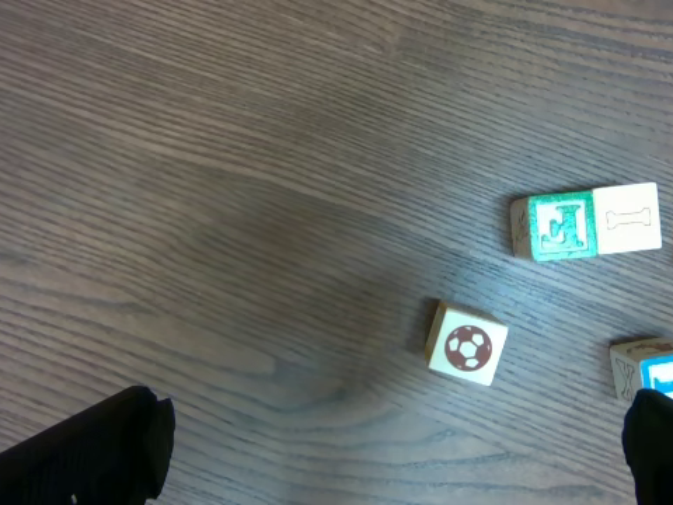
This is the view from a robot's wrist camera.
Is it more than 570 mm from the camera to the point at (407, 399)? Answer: No
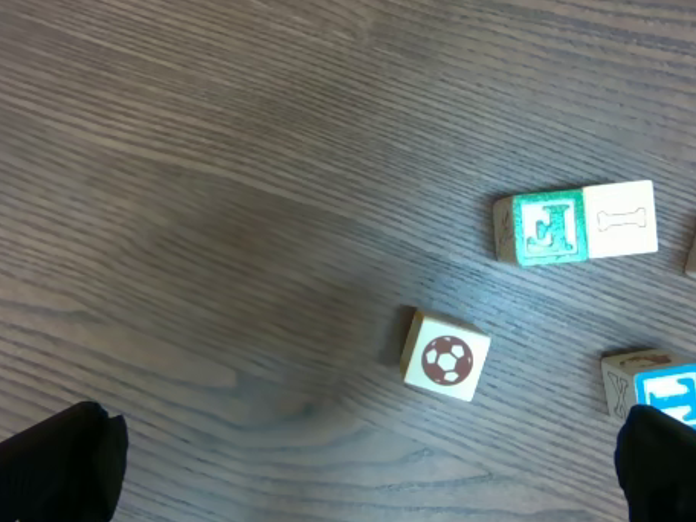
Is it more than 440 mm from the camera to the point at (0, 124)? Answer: No
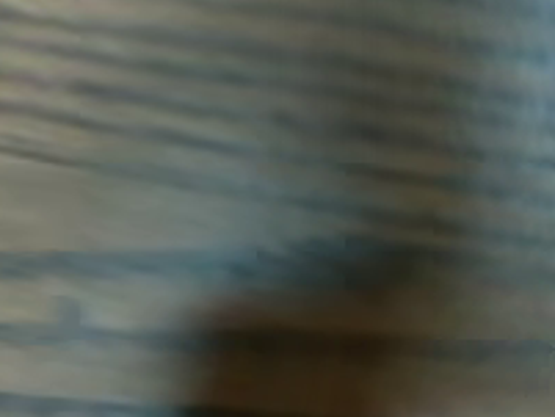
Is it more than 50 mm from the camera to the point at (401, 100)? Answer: Yes
